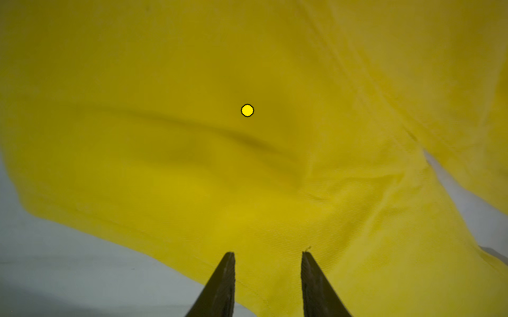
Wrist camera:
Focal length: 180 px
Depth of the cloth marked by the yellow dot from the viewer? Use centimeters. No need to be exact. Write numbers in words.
Twelve centimetres
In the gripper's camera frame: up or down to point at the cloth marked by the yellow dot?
Up
